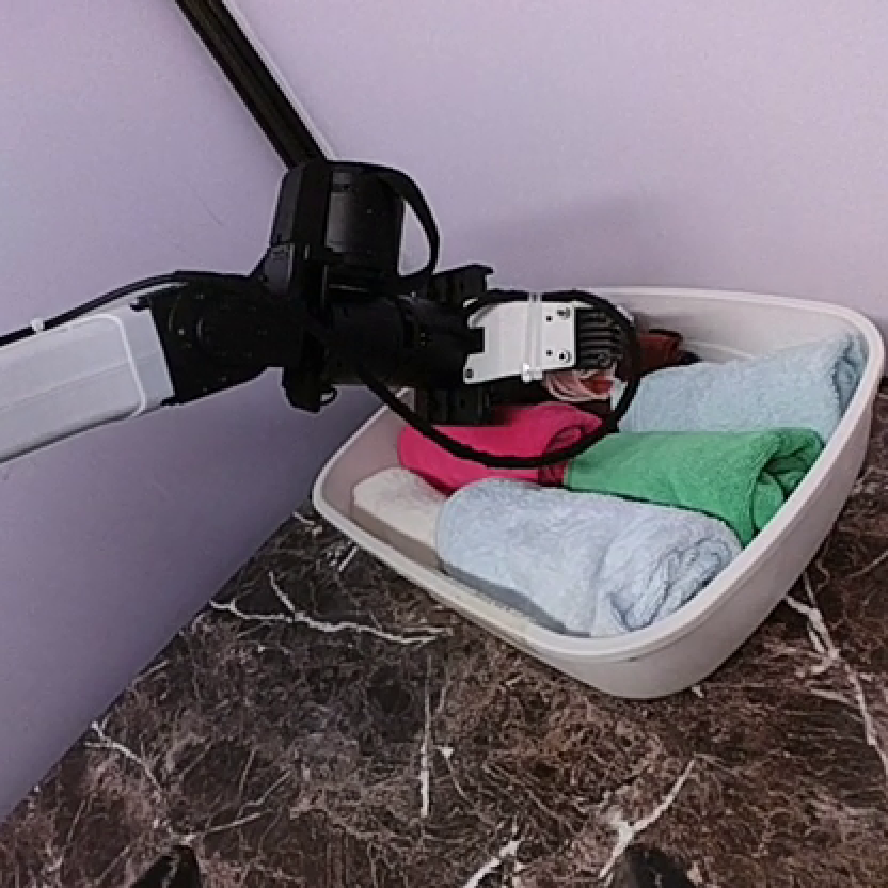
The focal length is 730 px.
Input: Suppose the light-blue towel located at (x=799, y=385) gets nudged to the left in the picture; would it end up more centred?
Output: yes
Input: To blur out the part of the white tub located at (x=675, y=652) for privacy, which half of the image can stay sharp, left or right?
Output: left
